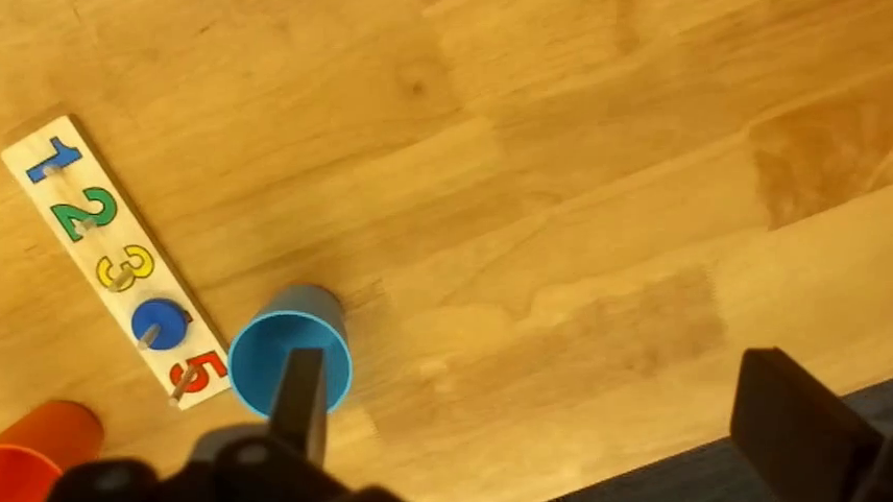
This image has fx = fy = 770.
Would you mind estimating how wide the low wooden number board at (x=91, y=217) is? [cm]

roughly 5.5 cm

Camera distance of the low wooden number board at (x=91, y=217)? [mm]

The depth is 521 mm.

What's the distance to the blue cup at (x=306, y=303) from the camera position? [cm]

Close to 49.9 cm.

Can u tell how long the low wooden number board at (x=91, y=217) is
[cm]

I make the low wooden number board at (x=91, y=217) about 21.6 cm.

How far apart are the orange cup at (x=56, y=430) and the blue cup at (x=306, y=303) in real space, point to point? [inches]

7.9 in

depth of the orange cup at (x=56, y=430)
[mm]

Around 532 mm.

